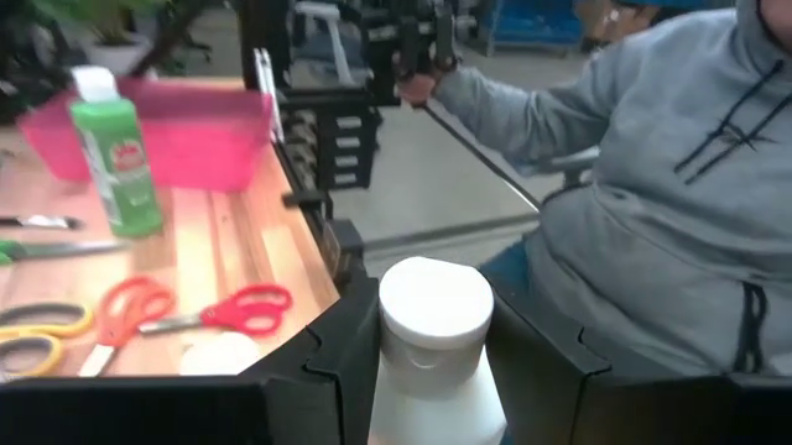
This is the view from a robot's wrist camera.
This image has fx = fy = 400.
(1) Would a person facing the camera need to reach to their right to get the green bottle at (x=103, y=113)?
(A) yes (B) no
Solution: (A)
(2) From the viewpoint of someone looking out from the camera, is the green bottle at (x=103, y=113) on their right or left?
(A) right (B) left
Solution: (B)
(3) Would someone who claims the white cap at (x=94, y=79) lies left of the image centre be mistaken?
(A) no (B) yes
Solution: (A)
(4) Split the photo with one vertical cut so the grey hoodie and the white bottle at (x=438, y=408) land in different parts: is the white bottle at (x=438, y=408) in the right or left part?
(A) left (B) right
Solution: (A)
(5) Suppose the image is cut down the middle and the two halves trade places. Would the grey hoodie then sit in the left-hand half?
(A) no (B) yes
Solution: (B)
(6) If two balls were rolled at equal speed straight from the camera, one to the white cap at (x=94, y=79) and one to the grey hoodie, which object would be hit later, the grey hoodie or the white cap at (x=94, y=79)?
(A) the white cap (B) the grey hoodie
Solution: (B)
